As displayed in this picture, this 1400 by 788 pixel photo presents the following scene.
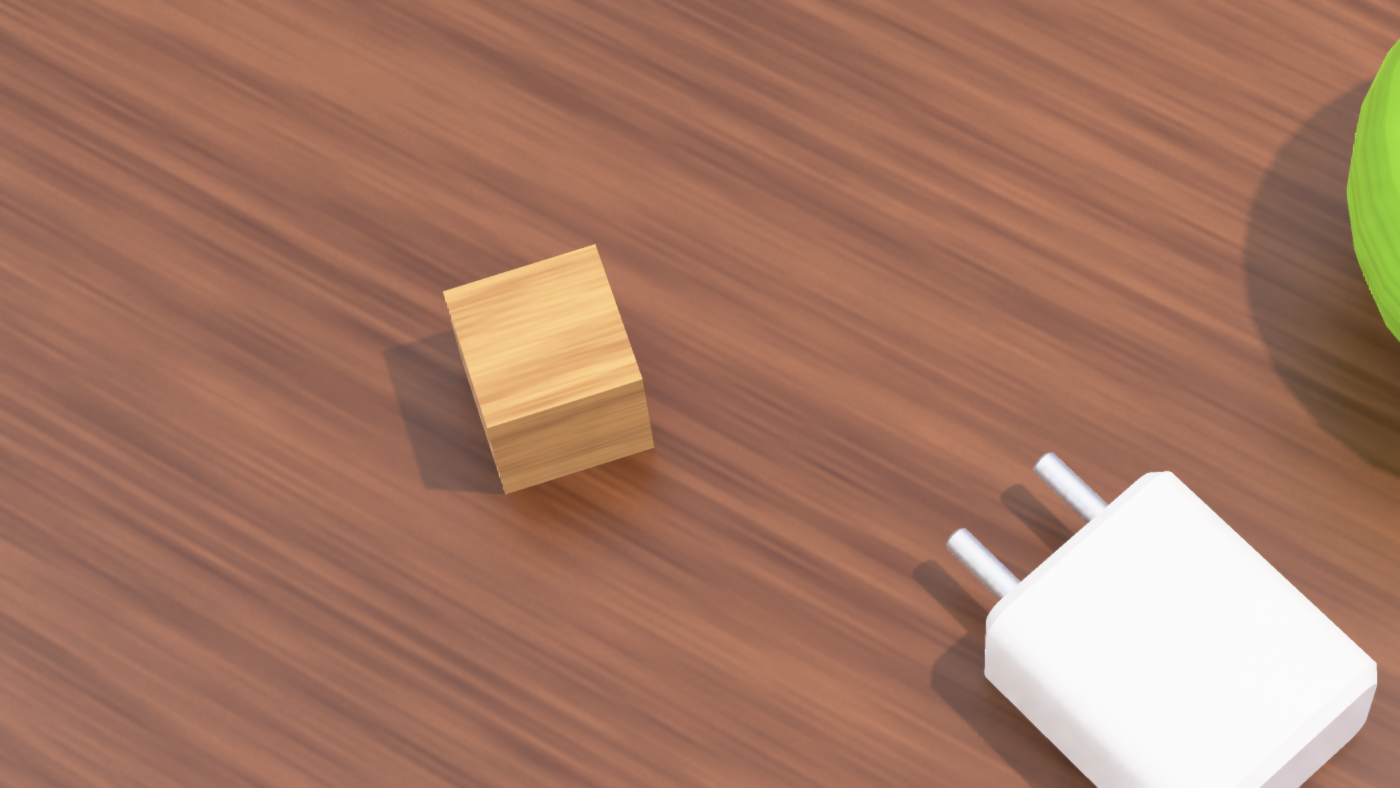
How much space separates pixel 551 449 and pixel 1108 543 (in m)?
0.09

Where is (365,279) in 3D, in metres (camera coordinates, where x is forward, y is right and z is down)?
(0.590, -0.056, -0.019)

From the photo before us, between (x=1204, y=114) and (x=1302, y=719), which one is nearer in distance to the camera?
(x=1302, y=719)

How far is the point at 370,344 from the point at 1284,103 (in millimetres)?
159

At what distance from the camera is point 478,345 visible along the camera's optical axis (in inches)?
21.82

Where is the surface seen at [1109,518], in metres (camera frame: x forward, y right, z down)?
(0.534, 0.062, 0.019)

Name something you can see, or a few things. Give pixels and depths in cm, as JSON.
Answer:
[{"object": "cube", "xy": [550, 368], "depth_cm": 55.2}]

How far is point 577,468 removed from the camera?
571 mm

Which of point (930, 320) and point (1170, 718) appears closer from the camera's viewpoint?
point (1170, 718)

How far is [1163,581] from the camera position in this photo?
52.9 cm

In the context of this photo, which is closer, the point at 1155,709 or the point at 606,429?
the point at 1155,709

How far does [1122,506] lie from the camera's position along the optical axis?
0.54 metres

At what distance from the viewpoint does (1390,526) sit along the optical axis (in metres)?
0.56

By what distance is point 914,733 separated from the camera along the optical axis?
549mm

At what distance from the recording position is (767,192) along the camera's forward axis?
592 millimetres

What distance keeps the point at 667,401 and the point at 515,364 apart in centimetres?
3.4

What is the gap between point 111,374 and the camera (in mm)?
585

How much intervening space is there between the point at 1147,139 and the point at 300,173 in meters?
0.14
